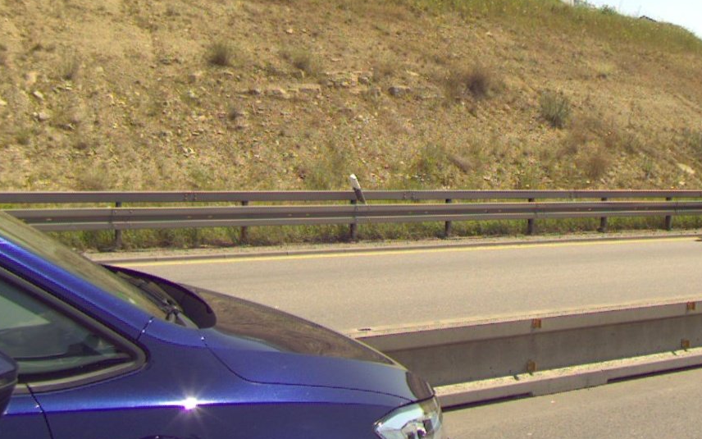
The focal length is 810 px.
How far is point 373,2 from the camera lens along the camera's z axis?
89.7 feet

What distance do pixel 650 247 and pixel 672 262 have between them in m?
1.87

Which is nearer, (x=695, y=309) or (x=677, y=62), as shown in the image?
(x=695, y=309)

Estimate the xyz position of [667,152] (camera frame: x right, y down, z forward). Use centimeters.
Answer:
(1007, -207, 2524)

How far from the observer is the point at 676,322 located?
607cm

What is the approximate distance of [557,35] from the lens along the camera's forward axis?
31.0m

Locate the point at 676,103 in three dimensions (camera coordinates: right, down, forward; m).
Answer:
(11.93, -4.09, 28.98)

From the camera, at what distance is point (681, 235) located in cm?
1593

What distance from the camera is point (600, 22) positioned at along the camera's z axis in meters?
33.5

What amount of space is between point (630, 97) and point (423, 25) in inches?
307

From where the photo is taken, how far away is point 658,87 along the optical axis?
29851 mm

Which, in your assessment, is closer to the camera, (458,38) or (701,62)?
(458,38)

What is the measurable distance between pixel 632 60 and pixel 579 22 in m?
2.73

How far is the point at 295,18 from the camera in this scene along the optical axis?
24.7m

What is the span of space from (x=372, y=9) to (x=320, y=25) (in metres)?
2.82

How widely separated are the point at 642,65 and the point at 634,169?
975cm

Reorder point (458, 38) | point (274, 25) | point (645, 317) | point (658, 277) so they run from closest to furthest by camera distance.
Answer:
point (645, 317)
point (658, 277)
point (274, 25)
point (458, 38)

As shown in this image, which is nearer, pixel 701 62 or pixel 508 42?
pixel 508 42

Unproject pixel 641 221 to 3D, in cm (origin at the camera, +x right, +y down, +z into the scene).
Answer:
(637, 4, 1749)

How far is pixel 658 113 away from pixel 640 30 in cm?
793

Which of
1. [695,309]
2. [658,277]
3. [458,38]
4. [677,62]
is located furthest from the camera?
[677,62]

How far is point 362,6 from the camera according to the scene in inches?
1057

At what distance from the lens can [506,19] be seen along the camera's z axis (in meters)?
30.5
